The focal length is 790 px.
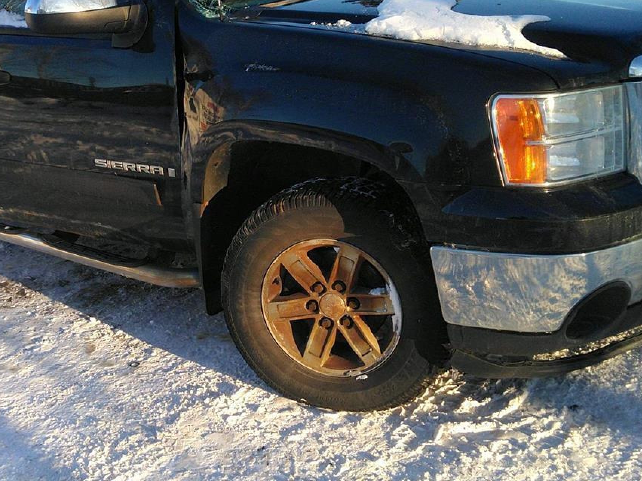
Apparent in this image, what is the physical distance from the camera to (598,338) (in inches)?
99.5

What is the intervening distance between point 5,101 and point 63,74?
412 millimetres

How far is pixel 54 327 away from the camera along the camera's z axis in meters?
3.67

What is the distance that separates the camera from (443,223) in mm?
2425

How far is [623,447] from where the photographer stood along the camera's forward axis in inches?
106

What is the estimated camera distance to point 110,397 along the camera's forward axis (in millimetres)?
3075

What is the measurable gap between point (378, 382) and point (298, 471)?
0.42 metres

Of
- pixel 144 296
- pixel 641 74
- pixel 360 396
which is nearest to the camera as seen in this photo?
pixel 641 74

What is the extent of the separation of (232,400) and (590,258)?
1.42 meters

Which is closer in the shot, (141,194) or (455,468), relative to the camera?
(455,468)

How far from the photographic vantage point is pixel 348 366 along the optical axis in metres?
2.89

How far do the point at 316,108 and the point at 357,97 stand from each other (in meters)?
0.15

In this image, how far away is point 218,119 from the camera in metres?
2.75

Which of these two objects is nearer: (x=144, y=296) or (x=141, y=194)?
(x=141, y=194)

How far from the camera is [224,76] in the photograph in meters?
2.72

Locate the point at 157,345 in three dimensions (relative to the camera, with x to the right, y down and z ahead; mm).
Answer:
(-726, 467, 3464)

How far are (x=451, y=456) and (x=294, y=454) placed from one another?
521 millimetres

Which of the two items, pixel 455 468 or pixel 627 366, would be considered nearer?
pixel 455 468

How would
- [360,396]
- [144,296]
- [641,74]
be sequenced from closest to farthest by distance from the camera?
1. [641,74]
2. [360,396]
3. [144,296]

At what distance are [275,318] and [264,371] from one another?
23cm

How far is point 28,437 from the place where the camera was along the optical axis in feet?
9.30

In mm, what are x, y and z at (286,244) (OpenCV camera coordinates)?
(-124, 13, 2769)

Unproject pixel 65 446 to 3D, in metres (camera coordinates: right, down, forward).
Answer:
(-0.91, 0.73, 2.77)
